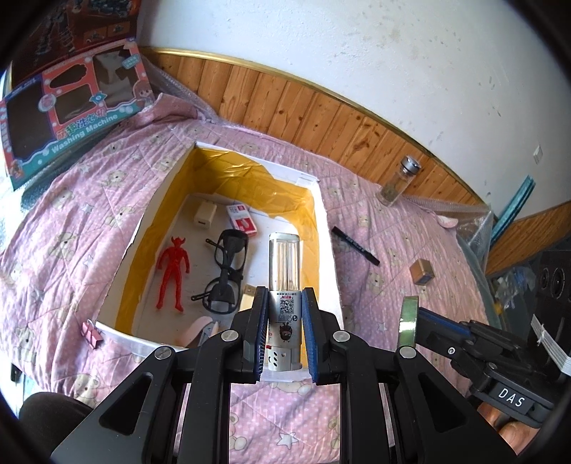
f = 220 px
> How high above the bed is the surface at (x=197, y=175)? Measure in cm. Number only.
5.4
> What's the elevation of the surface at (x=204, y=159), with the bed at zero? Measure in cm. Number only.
9.1
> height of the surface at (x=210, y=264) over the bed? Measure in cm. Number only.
0.0
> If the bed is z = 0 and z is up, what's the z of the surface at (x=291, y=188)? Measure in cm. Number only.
8.1
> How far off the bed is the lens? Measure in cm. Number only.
29.6
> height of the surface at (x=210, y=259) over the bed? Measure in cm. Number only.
0.0
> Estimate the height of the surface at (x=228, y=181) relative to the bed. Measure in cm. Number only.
5.7
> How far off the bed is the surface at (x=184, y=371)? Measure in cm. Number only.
20.8
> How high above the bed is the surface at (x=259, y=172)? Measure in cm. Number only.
9.3
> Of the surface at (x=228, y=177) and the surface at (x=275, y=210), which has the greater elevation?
surface at (x=228, y=177)
